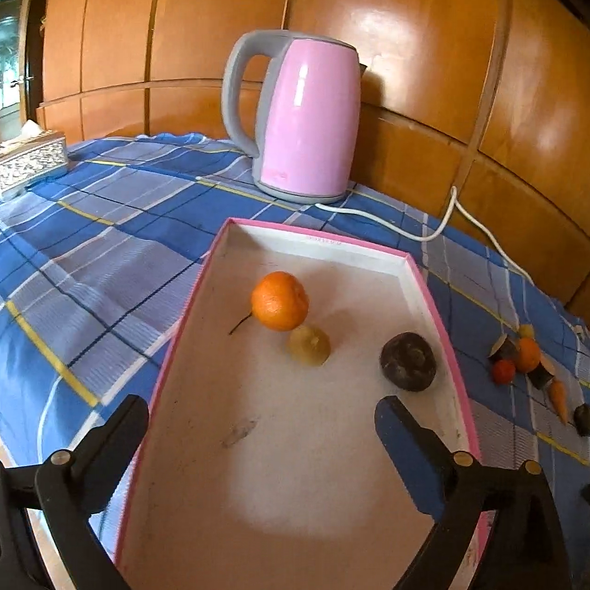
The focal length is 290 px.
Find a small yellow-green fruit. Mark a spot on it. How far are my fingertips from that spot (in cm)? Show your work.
Where the fingertips would meet: at (260, 389), depth ≈ 13.1 cm
Small yellow-green fruit: at (308, 343), depth ≈ 17.6 cm
Ahead = object depth − fingertip depth = 17.6 − 13.1 = 4.5 cm
Right of the fingertips ≈ 3.0 cm
Down from the fingertips ≈ -1.6 cm
Distance = √(ahead² + right² + down²) = √(4.5² + 3.0² + (-1.6)²) = 5.6 cm
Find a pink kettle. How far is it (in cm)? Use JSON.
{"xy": [300, 152], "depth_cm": 32.3}
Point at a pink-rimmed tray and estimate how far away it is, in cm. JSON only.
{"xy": [267, 484], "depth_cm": 13.4}
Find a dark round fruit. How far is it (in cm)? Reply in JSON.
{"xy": [406, 358], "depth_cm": 17.5}
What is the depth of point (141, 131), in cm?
64.0
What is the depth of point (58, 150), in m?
0.393
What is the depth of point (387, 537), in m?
0.112
